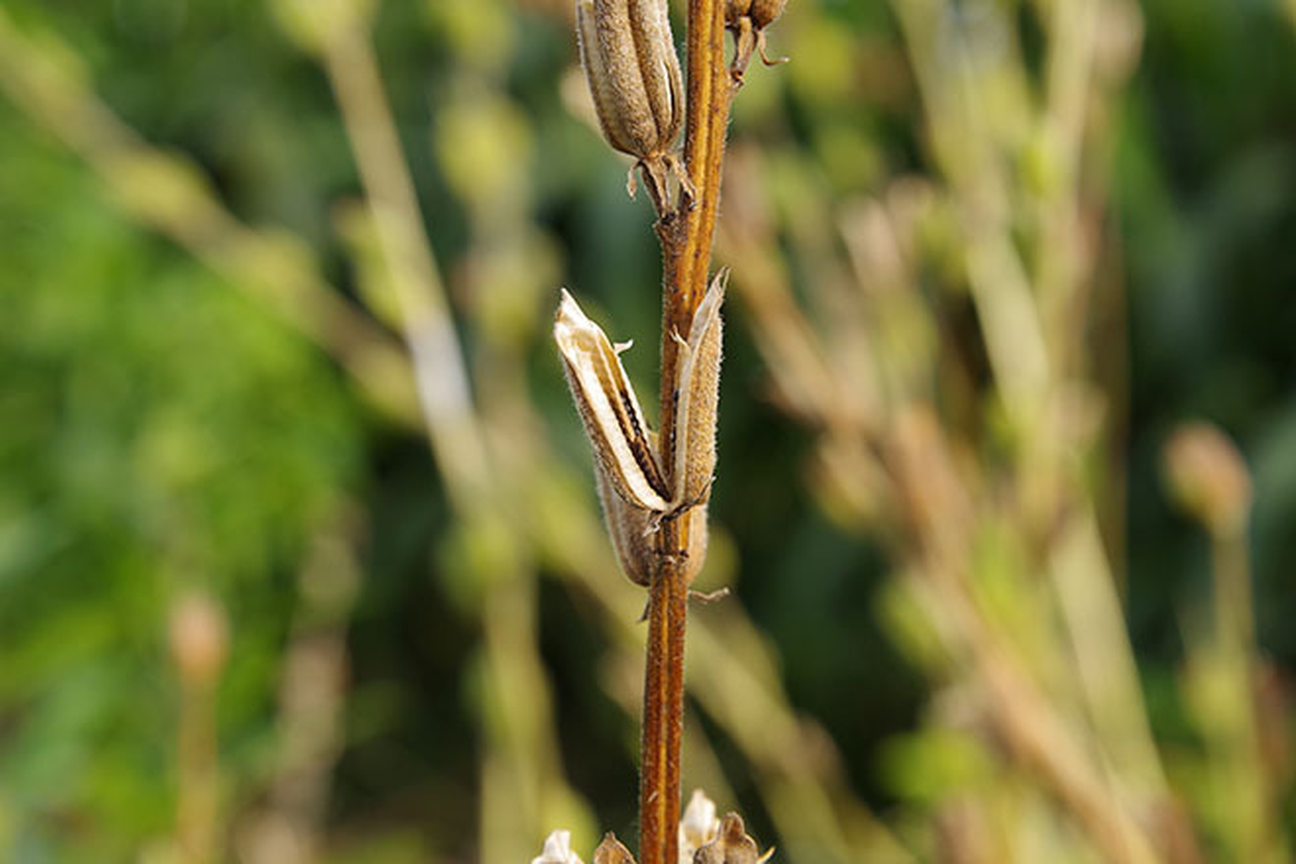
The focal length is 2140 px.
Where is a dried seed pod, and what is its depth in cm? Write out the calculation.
Pixel: (698, 401)
Opposite edges: (686, 505), (723, 270)
Size in pixels = √((723 − 686)² + (505 − 270)²) = 238 px
Actual size ≈ 2.1 cm
Distance = focal length × actual size / size in pixels = 2140 × 2.1 / 238 = 18.9 cm
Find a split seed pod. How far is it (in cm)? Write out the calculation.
Pixel: (637, 442)
Opposite edges: (566, 293), (648, 584)
Size in pixels = √((648 − 566)² + (584 − 293)²) = 302 px
Actual size ≈ 2.7 cm
Distance = focal length × actual size / size in pixels = 2140 × 2.7 / 302 = 19.1 cm
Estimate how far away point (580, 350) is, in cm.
19.2
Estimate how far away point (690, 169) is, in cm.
19.3
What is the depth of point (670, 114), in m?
0.197
